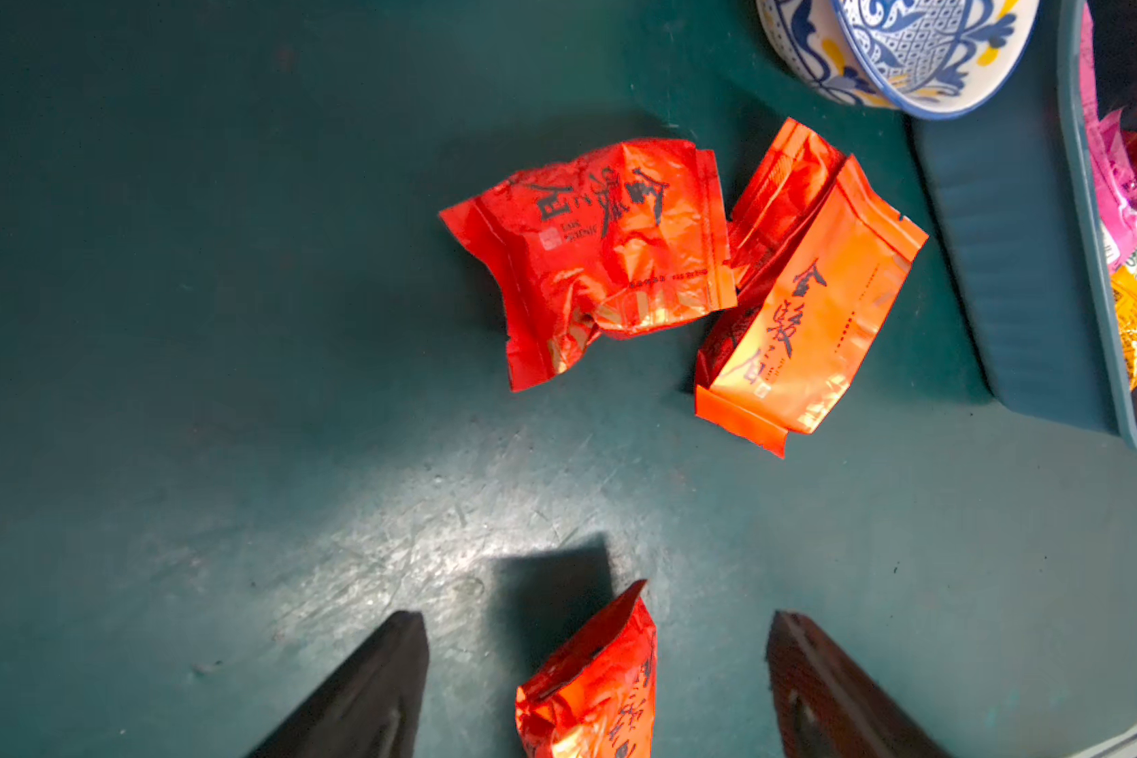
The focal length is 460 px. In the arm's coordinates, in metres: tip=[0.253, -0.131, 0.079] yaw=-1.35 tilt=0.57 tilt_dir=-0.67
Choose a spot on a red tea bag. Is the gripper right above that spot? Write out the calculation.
Red tea bag: pixel (599, 237)
Going straight down, the gripper lands at: (510, 516)
Error right in the image ~ 0.021 m
Error up in the image ~ 0.085 m
Image right, in the arm's axes = (cos(yaw), sin(yaw)) = (cos(-1.35), sin(-1.35)) = (0.219, -0.976)
Image up, in the arm's axes = (-sin(yaw), cos(yaw)) = (0.976, 0.219)
Move = error right * image right + error up * image up = 0.021 * (0.219, -0.976) + 0.085 * (0.976, 0.219) = (0.088, -0.002) m
Goal = tip + move = (0.253, -0.131) + (0.088, -0.002) = (0.341, -0.133) m
Length of the move = sqrt(0.088**2 + (-0.002)**2) = 0.088 m
Lined up (within 0.02 m)? 0.088 >= 0.02, so no
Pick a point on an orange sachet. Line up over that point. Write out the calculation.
Orange sachet: pixel (780, 356)
Going straight down, the gripper lands at: (510, 516)
Error right in the image ~ 0.095 m
Error up in the image ~ 0.050 m
Image right, in the arm's axes = (cos(yaw), sin(yaw)) = (cos(-1.35), sin(-1.35)) = (0.219, -0.976)
Image up, in the arm's axes = (-sin(yaw), cos(yaw)) = (0.976, 0.219)
Move = error right * image right + error up * image up = 0.095 * (0.219, -0.976) + 0.050 * (0.976, 0.219) = (0.070, -0.082) m
Goal = tip + move = (0.253, -0.131) + (0.070, -0.082) = (0.323, -0.213) m
Length of the move = sqrt(0.070**2 + (-0.082)**2) = 0.108 m
Lined up to begin with (within 0.02 m)? 0.108 >= 0.02, so no
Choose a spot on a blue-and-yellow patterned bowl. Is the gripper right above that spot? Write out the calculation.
Blue-and-yellow patterned bowl: pixel (916, 50)
Going straight down, the gripper lands at: (510, 516)
Error right in the image ~ 0.159 m
Error up in the image ~ 0.162 m
Image right, in the arm's axes = (cos(yaw), sin(yaw)) = (cos(-1.35), sin(-1.35)) = (0.219, -0.976)
Image up, in the arm's axes = (-sin(yaw), cos(yaw)) = (0.976, 0.219)
Move = error right * image right + error up * image up = 0.159 * (0.219, -0.976) + 0.162 * (0.976, 0.219) = (0.193, -0.120) m
Goal = tip + move = (0.253, -0.131) + (0.193, -0.120) = (0.446, -0.251) m
Length of the move = sqrt(0.193**2 + (-0.120)**2) = 0.227 m
Lined up (within 0.02 m)? 0.227 >= 0.02, so no
